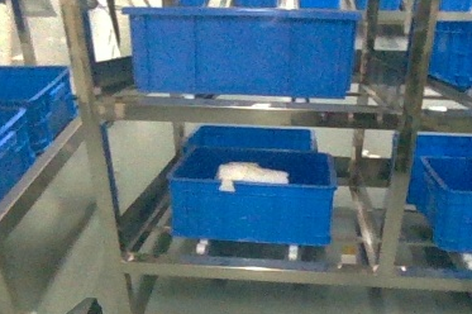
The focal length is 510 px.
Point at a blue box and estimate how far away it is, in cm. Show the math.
Position in the image: (253, 51)
Edge pixels: (134, 50), (354, 54)
Size in pixels = √((354 - 134)² + (54 - 50)²) = 220 px
Physical size ≈ 44.6 cm
Distance = focal length · physical size / size in pixels = 510 · 44.6 / 220 = 103.4 cm
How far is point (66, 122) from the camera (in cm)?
163.1
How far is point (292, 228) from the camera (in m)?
1.295
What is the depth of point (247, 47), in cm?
102.8
